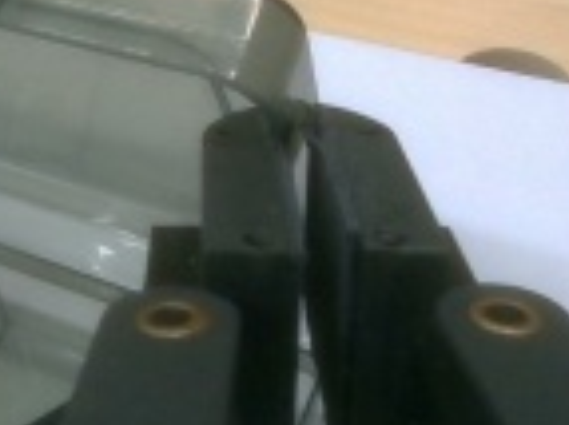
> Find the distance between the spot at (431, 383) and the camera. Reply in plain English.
Seen from the camera, the spot at (431, 383) lies at a depth of 2.9 in.
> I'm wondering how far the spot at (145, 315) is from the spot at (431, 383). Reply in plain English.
The Euclidean distance from the spot at (431, 383) to the spot at (145, 315) measures 0.9 in.
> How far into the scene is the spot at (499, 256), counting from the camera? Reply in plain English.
Seen from the camera, the spot at (499, 256) lies at a depth of 10.7 in.
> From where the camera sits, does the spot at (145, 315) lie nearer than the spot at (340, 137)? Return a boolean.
true
